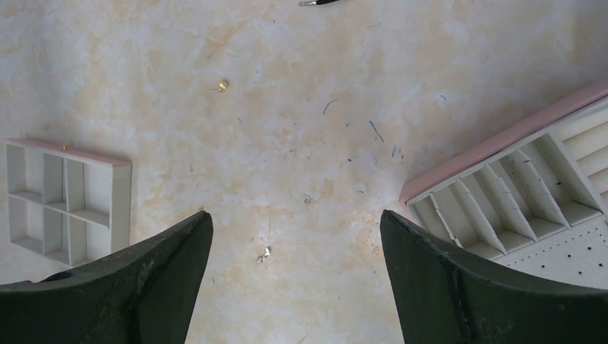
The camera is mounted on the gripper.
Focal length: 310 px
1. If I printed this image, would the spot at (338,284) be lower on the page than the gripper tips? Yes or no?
Yes.
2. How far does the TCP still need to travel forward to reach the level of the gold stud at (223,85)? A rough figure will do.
226 mm.
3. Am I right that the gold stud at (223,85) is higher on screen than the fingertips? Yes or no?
Yes.
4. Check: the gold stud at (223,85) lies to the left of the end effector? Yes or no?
Yes.
